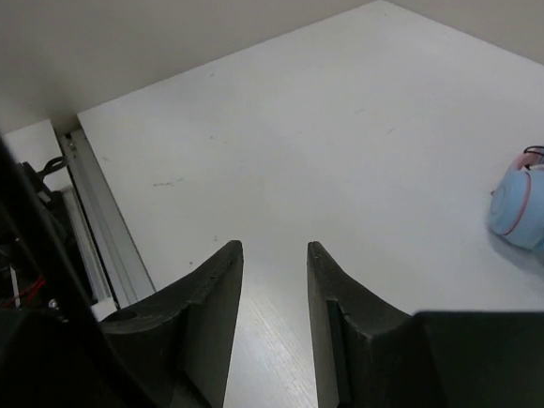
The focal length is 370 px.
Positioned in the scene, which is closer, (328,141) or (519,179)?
(519,179)

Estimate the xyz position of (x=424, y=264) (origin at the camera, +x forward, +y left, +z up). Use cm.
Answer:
(37.8, -16.0, -6.3)

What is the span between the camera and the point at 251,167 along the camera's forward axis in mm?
505

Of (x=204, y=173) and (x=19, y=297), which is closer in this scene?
(x=19, y=297)

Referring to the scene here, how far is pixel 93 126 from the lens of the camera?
0.611 metres

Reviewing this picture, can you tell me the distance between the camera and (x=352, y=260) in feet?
1.288

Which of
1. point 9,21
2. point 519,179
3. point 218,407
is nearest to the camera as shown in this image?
point 218,407

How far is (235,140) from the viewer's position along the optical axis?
1.797 ft

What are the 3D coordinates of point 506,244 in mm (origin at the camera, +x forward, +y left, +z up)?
(381, -251, -43)

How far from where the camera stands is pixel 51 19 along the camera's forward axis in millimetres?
543

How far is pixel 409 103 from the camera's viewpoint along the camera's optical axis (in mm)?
559

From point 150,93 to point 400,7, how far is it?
22.16 inches

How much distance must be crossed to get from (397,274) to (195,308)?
12.91 inches

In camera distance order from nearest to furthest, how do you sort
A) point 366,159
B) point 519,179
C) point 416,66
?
point 519,179
point 366,159
point 416,66

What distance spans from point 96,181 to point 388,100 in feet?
1.491

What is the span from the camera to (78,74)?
0.605 metres

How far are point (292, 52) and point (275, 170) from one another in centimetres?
31.8

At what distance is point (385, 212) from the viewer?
429 millimetres

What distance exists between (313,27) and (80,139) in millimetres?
501

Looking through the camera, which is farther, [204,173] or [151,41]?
[151,41]

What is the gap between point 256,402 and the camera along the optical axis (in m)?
0.313

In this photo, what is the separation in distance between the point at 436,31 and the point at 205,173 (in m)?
0.541

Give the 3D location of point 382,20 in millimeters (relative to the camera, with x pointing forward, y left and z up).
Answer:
(754, -230, 385)
